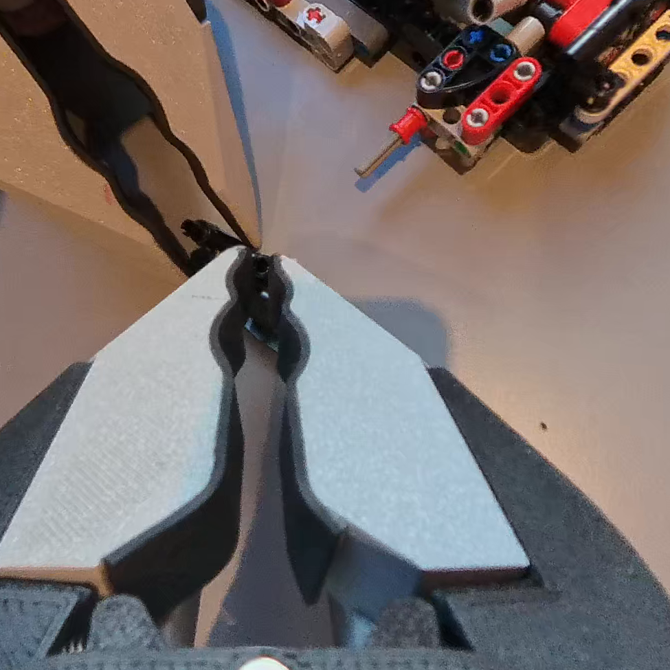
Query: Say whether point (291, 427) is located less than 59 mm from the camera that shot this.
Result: no
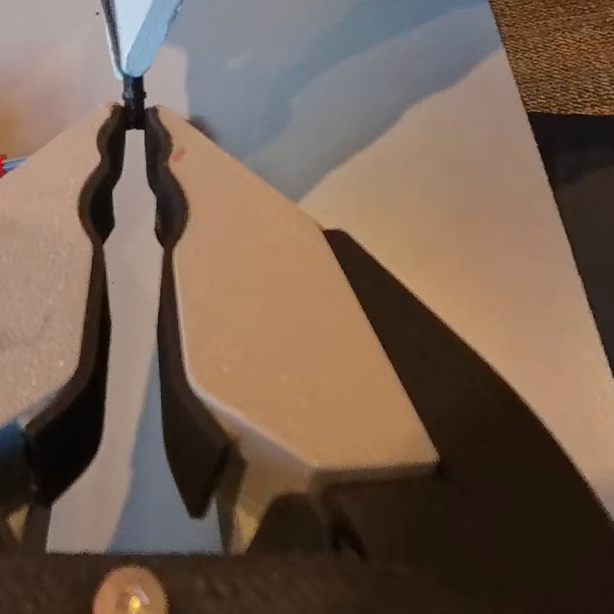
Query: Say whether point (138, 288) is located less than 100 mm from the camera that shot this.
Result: no
